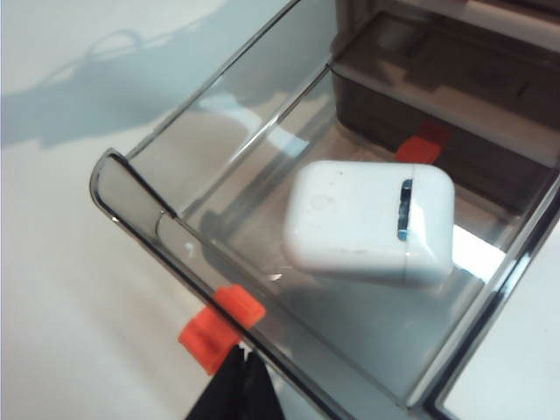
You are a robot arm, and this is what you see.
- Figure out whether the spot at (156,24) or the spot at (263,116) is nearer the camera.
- The spot at (263,116) is closest.
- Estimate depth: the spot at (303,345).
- 187 millimeters or so.
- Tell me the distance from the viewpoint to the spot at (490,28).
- The spot at (490,28) sits about 129 millimeters away.
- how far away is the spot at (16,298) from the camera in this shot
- Roughly 230 millimeters.
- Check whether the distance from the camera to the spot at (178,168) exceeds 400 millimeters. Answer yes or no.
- No
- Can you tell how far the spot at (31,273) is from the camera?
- Maybe 236 millimeters.
